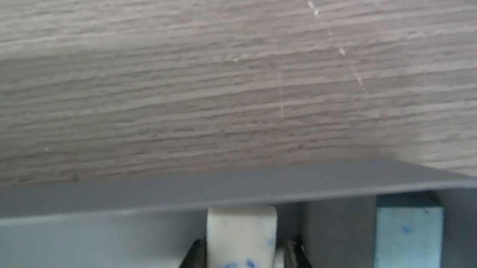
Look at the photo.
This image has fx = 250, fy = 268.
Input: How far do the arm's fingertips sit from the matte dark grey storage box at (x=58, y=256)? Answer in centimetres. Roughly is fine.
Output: 8
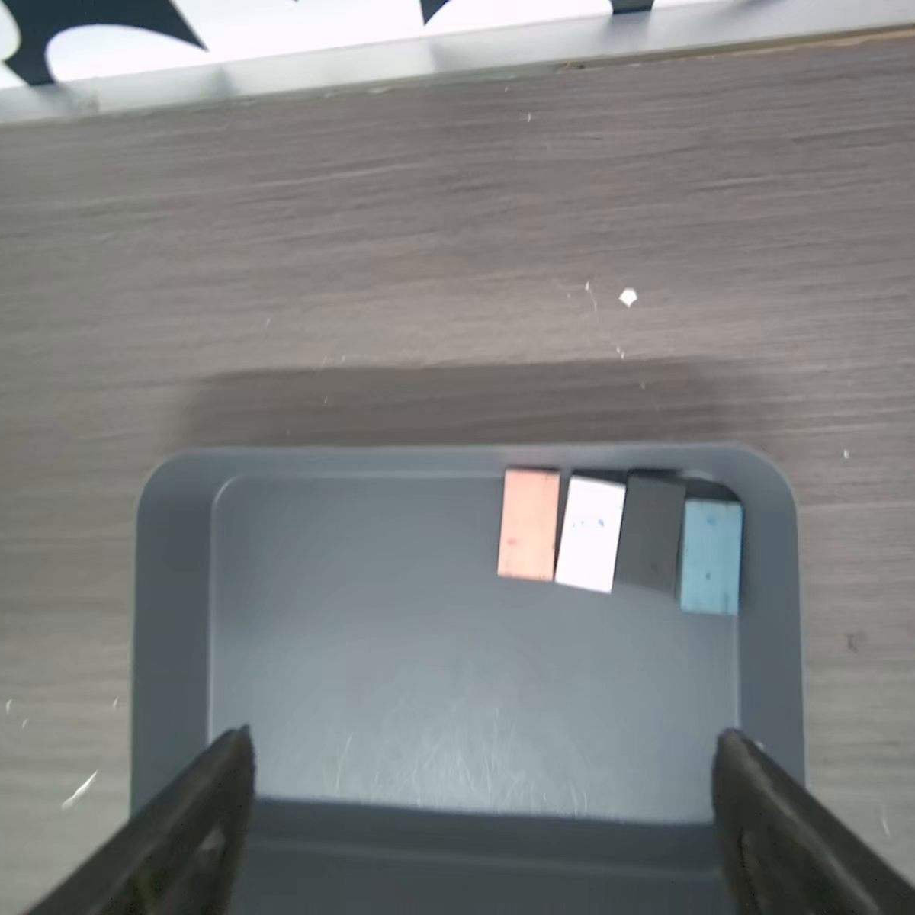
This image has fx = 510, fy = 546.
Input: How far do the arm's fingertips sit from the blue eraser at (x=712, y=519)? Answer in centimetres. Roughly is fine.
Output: 16
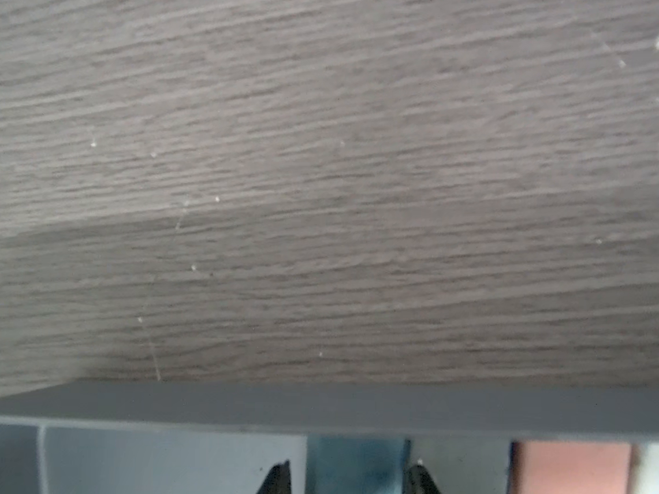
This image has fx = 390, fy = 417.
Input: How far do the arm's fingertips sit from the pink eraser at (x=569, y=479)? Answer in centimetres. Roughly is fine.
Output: 5
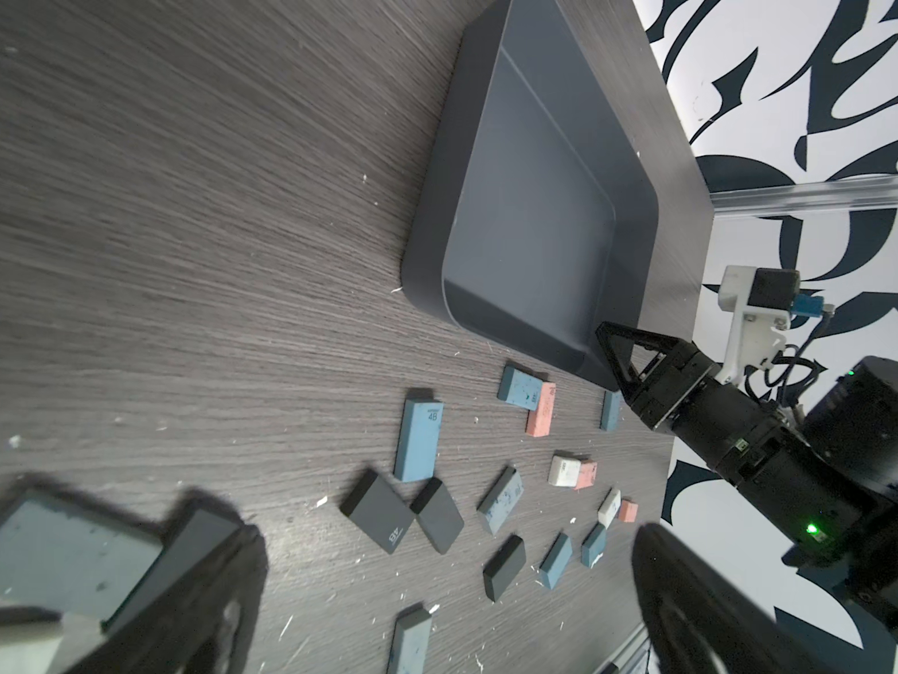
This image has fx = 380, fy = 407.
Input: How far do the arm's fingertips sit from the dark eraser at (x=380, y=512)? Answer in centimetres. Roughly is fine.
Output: 13
